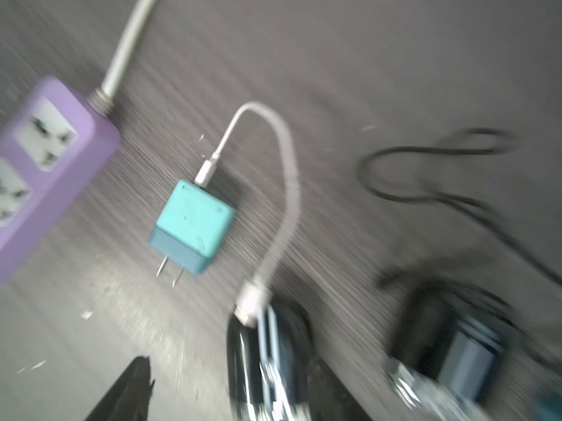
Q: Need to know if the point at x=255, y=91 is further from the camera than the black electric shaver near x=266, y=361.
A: Yes
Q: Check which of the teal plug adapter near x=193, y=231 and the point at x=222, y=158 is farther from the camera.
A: point at x=222, y=158
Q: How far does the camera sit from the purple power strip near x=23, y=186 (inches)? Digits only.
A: 6.1
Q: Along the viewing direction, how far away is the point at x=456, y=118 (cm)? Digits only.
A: 19.3
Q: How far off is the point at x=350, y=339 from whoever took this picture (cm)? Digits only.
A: 18.9
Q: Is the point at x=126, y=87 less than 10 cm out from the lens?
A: No
